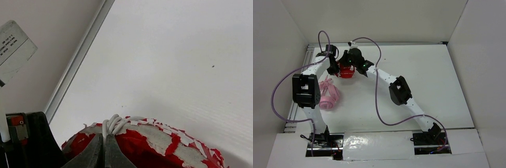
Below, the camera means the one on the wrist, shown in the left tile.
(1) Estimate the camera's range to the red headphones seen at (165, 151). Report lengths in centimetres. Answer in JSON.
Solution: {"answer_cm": 14}
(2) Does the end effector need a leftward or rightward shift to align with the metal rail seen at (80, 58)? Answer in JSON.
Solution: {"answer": "left"}
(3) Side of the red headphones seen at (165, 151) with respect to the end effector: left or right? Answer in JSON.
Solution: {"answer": "right"}
